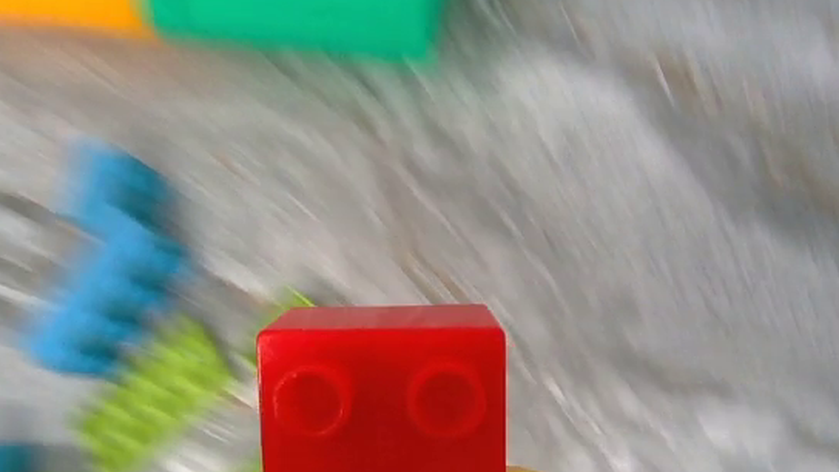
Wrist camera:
**What length does the lime green lego @ 171,381 have? Give it in centimeters. No need to be exact.**
7 cm

**I need the actual distance from the lime green lego @ 171,381 to the red lego @ 384,411, not the on-screen one. Give it in centimeters. No need to be exact.**
18 cm

**What depth would a depth sensor at the camera report for the lime green lego @ 171,381? Give it in centimeters. No need to be exact.**
23 cm

**What depth does the camera see the red lego @ 384,411 at? Give it in centimeters. No need to be exact.**
8 cm

